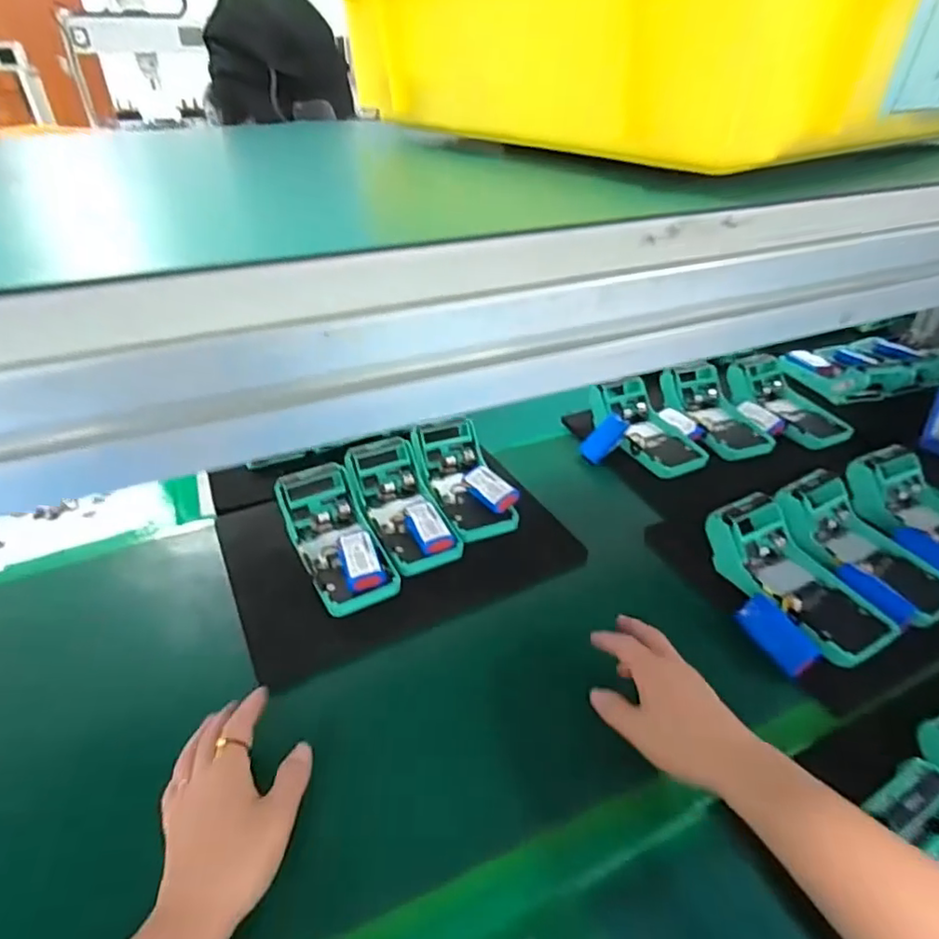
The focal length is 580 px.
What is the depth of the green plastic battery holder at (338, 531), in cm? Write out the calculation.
Edge pixels: (300, 470), (369, 606)
True size ≈ 15.6 cm
Size in the image = √((369 − 300)² + (606 − 470)²) = 153 px
Depth = focal length × true size ÷ size in the image = 580 × 15.6 ÷ 153 = 59.1 cm
